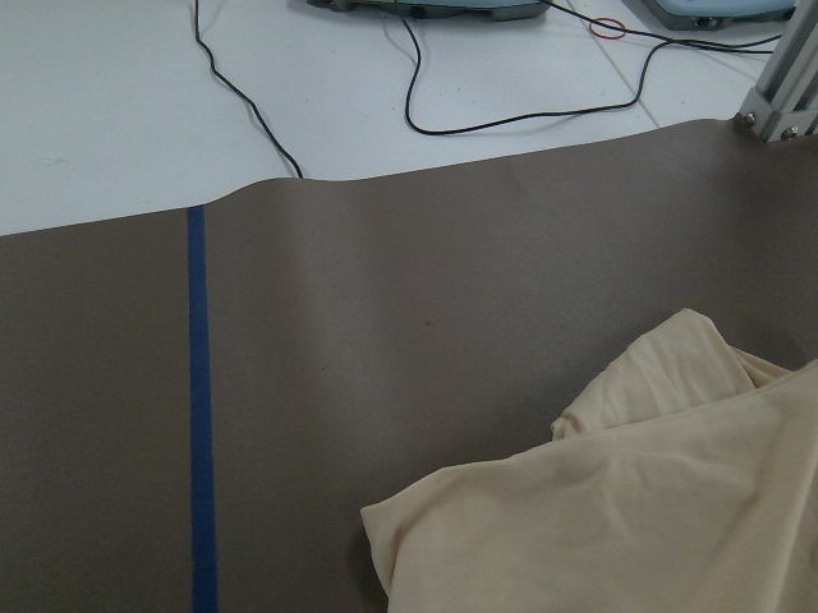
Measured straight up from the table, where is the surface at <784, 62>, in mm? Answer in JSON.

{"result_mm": 53}

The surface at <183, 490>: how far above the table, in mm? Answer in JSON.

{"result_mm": 0}

